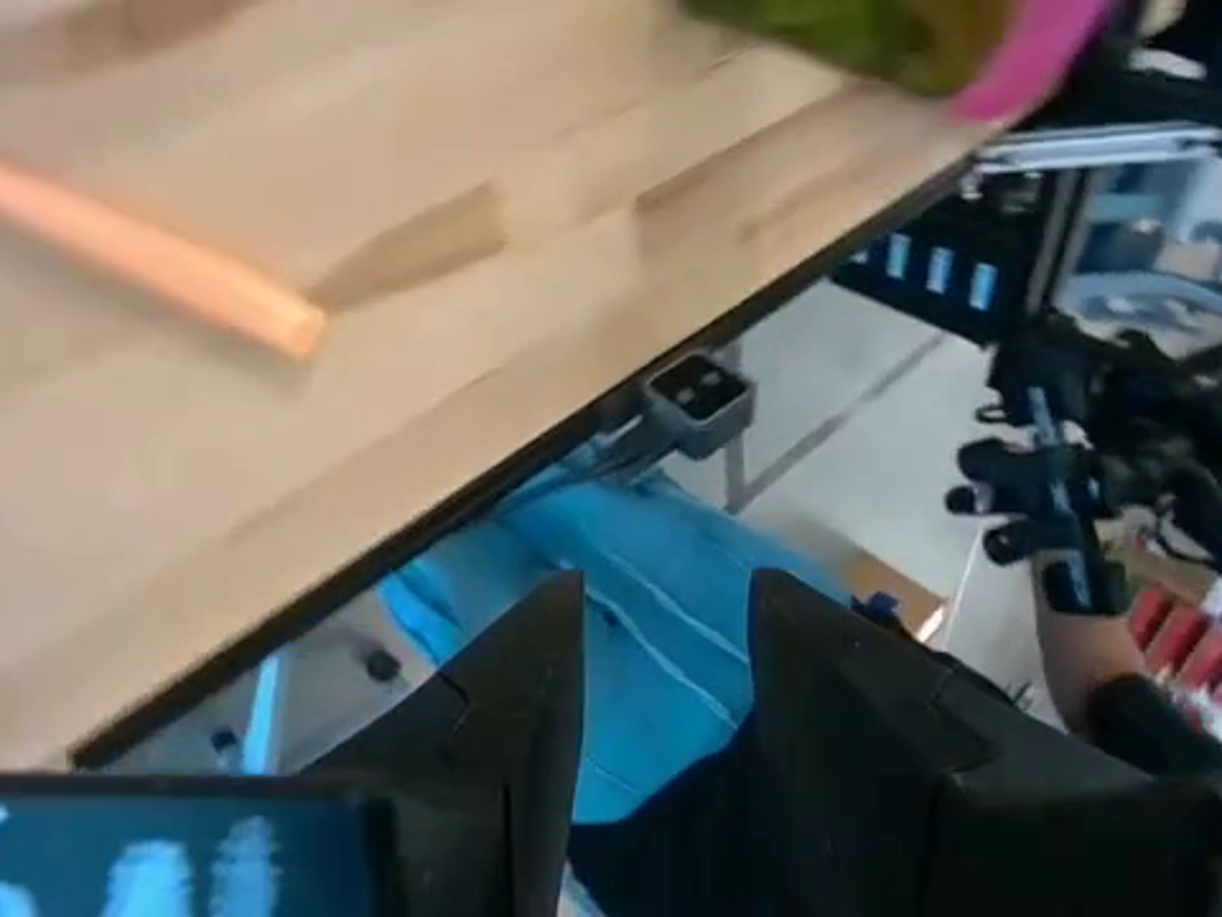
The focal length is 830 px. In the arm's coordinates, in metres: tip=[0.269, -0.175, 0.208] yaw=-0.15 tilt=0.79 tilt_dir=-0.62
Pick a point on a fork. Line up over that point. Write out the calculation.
Fork: at (115, 240)
Where the gripper would land: (128, 179)
Gap right in the image ≈ -0.009 m
Gap up in the image ≈ -0.015 m
Image right, in the arm's axes = (cos(yaw), sin(yaw)) = (cos(-0.15), sin(-0.15)) = (0.989, -0.149)
Image up, in the arm's axes = (-sin(yaw), cos(yaw)) = (0.149, 0.989)
Move = gap right · image right + gap up · image up = -0.009 · (0.989, -0.149) + (-0.015) · (0.149, 0.989) = (-0.011, -0.013) m
Goal = tip + move = (0.269, -0.175) + (-0.011, -0.013) = (0.258, -0.188) m
Distance to move = √((-0.011)² + (-0.013)²) = 0.017 m
Lined up before moving (within 0.02 m)? 0.017 < 0.02, so yes
